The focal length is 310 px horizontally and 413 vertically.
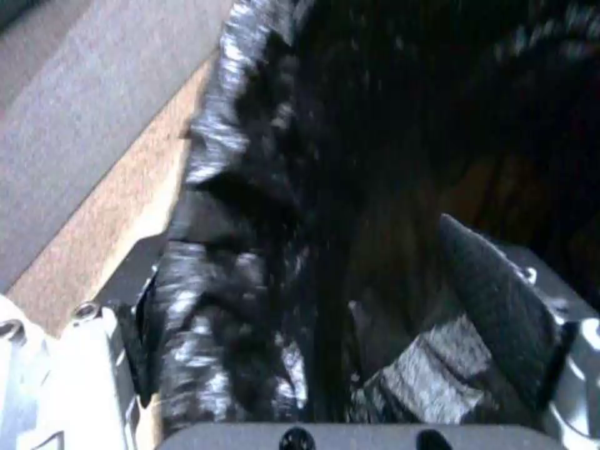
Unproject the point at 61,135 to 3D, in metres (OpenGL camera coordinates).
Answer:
(-0.280, 0.077, -0.354)

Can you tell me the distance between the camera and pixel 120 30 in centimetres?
36.3

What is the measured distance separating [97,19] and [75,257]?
0.729 feet

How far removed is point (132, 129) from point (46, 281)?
18.7 centimetres

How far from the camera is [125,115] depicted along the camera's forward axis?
0.42m

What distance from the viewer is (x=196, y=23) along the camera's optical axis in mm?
457

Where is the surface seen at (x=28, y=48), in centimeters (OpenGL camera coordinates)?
(-25.9, 12.5, -28.8)

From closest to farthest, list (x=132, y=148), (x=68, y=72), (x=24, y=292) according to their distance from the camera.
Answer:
(x=68, y=72) → (x=24, y=292) → (x=132, y=148)

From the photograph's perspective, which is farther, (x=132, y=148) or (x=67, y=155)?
(x=132, y=148)

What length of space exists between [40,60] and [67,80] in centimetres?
3.2

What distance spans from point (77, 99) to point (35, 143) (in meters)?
0.06

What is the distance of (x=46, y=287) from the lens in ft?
1.25

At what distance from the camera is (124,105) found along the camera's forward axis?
0.41 meters

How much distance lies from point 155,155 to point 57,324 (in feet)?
0.66

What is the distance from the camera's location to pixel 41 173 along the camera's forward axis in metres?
0.35

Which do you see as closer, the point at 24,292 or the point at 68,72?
the point at 68,72

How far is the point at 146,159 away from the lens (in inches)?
17.51

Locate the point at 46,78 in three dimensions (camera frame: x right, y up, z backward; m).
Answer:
(-0.264, 0.113, -0.314)

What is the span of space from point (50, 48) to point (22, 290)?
0.766 ft

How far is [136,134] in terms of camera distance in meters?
0.45

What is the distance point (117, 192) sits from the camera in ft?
1.40

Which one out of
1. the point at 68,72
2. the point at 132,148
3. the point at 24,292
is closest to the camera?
the point at 68,72
